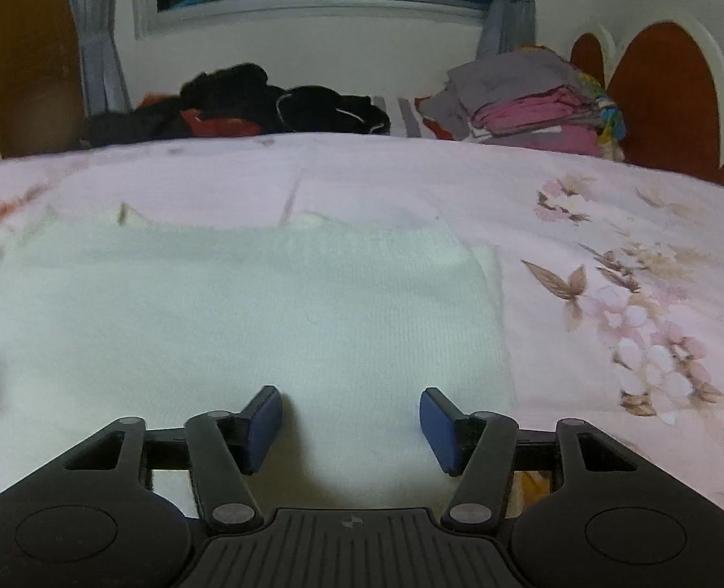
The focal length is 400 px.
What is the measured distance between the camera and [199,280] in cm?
22.7

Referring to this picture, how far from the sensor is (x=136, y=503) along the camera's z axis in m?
0.052

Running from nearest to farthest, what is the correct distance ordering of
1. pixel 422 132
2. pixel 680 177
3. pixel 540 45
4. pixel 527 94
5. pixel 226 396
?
pixel 226 396
pixel 680 177
pixel 527 94
pixel 422 132
pixel 540 45

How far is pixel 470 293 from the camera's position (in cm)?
22.1

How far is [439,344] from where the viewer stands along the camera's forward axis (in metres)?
0.193

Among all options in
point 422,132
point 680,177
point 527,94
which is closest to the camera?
point 680,177

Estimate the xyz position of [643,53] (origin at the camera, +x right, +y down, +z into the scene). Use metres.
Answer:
(0.982, -0.833, 0.953)

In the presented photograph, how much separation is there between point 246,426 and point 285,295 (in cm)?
12.5

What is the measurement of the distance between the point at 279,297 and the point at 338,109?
1.049 metres

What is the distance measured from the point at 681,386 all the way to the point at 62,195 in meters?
0.540

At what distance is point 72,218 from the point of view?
0.925ft

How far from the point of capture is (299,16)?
1.480 m

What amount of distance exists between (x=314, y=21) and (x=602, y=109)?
1.246m

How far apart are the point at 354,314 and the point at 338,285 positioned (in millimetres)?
26

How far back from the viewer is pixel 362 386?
0.174m

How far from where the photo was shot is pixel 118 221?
0.901 feet

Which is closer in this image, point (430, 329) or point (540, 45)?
point (430, 329)

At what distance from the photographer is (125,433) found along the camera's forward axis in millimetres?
77

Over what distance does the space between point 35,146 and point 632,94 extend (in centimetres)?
293.6

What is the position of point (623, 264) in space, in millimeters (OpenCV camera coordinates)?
(205, -24, 267)

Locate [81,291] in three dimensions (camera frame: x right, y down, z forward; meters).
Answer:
(-0.181, -0.003, 0.215)

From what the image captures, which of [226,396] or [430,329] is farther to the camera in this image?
[430,329]

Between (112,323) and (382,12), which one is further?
(382,12)
